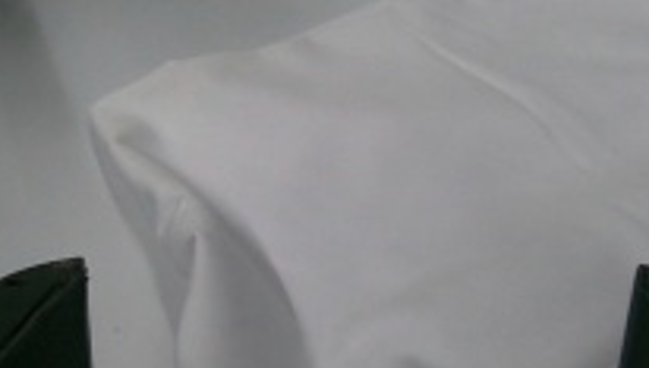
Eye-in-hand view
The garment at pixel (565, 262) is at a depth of 15.7 centimeters.
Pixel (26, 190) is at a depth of 21.0 centimeters.
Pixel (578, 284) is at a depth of 15.2 centimeters.
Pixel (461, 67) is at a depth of 21.1 centimeters.
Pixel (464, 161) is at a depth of 18.5 centimeters.
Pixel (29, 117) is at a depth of 23.1 centimeters.
